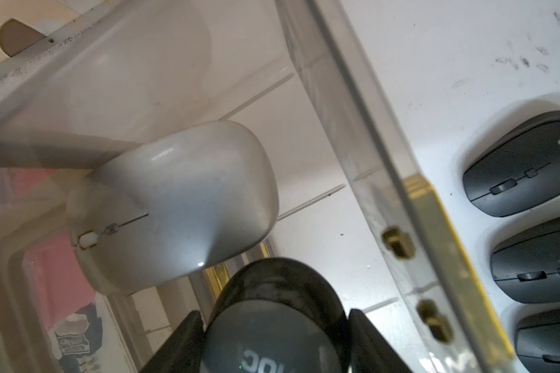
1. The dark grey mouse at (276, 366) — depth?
77 millimetres or so.
